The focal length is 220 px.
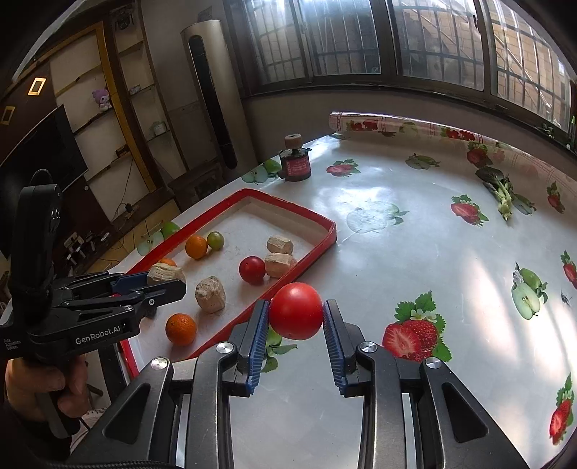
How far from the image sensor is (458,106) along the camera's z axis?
0.755 m

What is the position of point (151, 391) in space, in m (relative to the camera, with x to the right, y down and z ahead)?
(-0.046, 0.046, 0.049)

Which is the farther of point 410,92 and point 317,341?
point 410,92

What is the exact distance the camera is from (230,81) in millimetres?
1468

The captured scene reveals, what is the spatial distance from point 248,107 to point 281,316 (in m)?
2.257

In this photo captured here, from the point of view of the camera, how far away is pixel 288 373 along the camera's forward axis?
182 millimetres

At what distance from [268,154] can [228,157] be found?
1.448 feet

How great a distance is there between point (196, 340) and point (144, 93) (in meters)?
2.137

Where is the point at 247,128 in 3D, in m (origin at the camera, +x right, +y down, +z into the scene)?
(-0.441, -1.145, 1.863)

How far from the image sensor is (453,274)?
21.8 cm

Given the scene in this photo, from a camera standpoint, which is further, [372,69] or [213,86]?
[213,86]

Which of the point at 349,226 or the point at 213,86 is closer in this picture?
the point at 349,226

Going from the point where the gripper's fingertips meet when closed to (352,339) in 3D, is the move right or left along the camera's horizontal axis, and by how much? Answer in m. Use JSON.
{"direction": "right", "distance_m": 0.023}

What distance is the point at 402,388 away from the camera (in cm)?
6.2

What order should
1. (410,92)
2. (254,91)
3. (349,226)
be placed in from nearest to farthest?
(349,226)
(410,92)
(254,91)

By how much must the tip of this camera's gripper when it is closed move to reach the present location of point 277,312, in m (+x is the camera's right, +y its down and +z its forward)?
(-0.010, -0.002, -0.014)

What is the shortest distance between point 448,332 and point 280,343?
17.4cm

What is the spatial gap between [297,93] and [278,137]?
0.504 meters

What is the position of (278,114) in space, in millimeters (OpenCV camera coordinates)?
(-140, -1163, 1683)

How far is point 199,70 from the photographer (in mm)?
1262

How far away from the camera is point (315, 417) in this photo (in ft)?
0.485

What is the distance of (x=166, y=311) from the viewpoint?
249 millimetres

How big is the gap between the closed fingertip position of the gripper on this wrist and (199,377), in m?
0.077

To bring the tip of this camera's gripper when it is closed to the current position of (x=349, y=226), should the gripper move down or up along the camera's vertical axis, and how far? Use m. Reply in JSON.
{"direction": "up", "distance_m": 0.068}

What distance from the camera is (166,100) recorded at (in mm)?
1378

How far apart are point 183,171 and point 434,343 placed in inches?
87.50

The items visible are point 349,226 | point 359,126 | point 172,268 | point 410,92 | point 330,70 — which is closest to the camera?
point 172,268
